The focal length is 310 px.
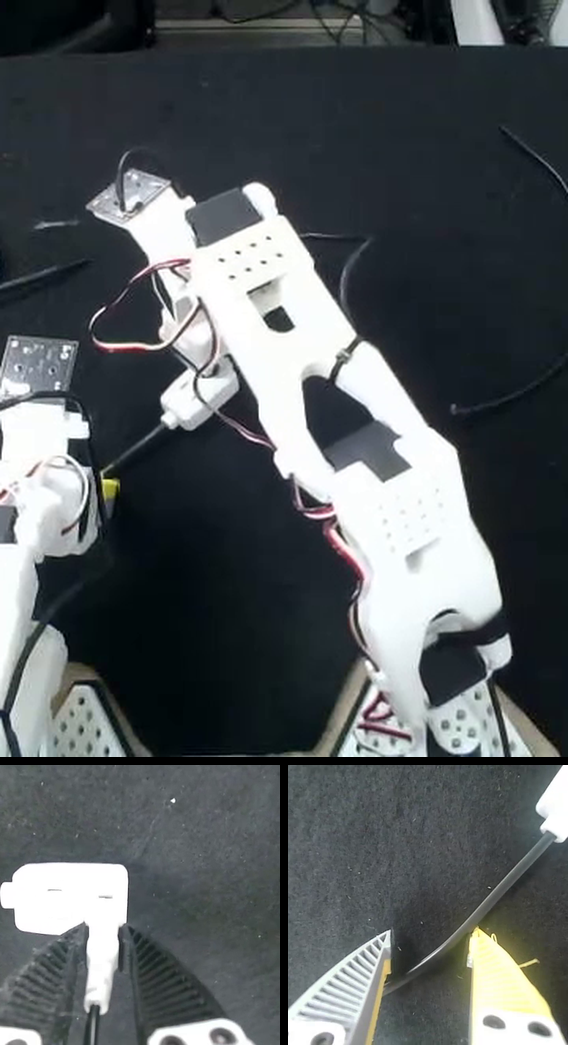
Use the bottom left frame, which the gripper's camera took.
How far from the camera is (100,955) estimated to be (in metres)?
0.12

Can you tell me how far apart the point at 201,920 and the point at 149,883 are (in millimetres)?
30

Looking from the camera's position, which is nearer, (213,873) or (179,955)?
(213,873)

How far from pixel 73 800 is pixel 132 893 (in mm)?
46

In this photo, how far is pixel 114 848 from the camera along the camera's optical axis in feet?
0.41

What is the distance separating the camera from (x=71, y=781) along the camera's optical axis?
0.369 feet

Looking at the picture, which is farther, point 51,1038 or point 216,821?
point 216,821

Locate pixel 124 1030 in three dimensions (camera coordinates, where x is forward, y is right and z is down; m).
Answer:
(0.184, -0.009, 0.071)

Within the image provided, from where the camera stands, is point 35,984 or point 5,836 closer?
point 35,984

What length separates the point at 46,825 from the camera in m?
0.12

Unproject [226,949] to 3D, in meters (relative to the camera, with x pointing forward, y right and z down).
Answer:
(0.154, 0.041, 0.021)

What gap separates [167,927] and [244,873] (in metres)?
0.04

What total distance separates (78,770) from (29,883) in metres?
0.05

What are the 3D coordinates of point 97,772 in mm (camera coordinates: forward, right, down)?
(111, -15, -48)

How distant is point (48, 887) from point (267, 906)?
9.5 cm

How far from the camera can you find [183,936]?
0.15 metres

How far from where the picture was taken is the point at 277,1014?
0.578ft

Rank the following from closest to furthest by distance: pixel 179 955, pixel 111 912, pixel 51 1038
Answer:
pixel 51 1038
pixel 111 912
pixel 179 955

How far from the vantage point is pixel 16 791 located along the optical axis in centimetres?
11.4

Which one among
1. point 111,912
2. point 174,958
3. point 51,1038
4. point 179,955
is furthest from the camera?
point 179,955

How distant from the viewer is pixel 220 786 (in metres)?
0.11

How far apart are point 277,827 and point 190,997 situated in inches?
2.93

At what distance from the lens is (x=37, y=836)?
123 millimetres
